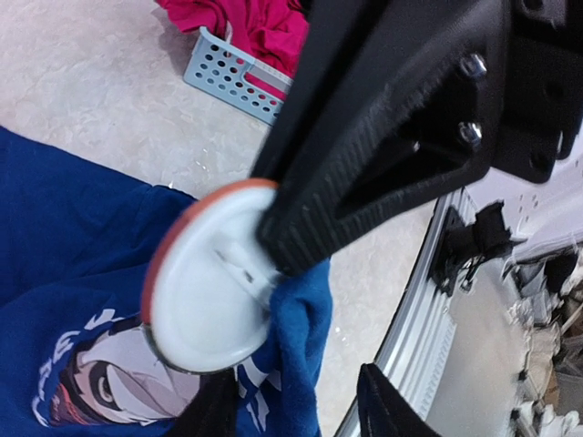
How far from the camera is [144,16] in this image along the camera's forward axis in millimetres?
324

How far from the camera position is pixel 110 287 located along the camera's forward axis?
0.207 metres

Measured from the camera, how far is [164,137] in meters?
0.296

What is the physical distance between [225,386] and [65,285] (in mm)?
179

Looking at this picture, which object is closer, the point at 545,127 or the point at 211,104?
the point at 545,127

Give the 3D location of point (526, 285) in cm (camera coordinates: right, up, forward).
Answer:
(66.3, -19.8, 70.8)

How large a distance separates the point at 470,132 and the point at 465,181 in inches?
0.65

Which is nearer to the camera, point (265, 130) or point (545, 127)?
point (545, 127)

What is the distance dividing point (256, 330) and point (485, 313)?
67.2 centimetres

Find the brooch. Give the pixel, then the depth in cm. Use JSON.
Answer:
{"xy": [214, 282], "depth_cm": 5.2}

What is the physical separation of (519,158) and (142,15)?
0.431m

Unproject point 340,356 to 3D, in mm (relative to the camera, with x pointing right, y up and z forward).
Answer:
(56, -159, 332)

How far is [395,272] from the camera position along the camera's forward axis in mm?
431

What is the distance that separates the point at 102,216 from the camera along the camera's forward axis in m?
0.234

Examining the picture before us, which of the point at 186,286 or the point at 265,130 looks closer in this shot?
the point at 186,286

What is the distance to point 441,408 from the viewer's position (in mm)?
399

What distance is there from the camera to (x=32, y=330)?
16.2 centimetres

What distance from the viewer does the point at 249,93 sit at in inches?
13.17
